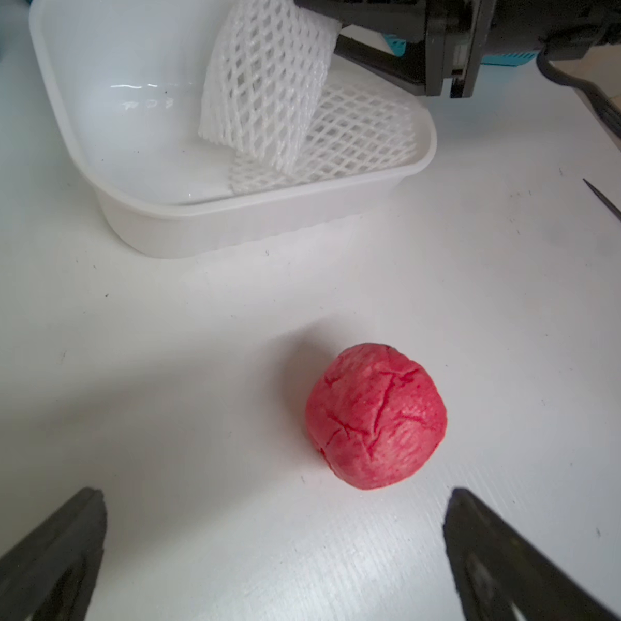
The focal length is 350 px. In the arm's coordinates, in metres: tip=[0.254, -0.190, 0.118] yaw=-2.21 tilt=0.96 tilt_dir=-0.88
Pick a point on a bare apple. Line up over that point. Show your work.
Bare apple: pixel (376, 417)
Going straight down, the gripper lands at: (212, 496)
Error right in the image ≈ 0.066 m
Error up in the image ≈ 0.032 m
Image right, in the arm's axes = (cos(yaw), sin(yaw)) = (cos(-2.21), sin(-2.21)) = (-0.597, -0.803)
Image up, in the arm's axes = (-sin(yaw), cos(yaw)) = (0.803, -0.597)
Move = error right × image right + error up × image up = 0.066 × (-0.597, -0.803) + 0.032 × (0.803, -0.597) = (-0.014, -0.072) m
Goal = tip + move = (0.254, -0.190) + (-0.014, -0.072) = (0.240, -0.262) m
Length of the move = √((-0.014)² + (-0.072)²) = 0.073 m
Already lined up (within 0.02 m)? 0.073 ≥ 0.02, so no
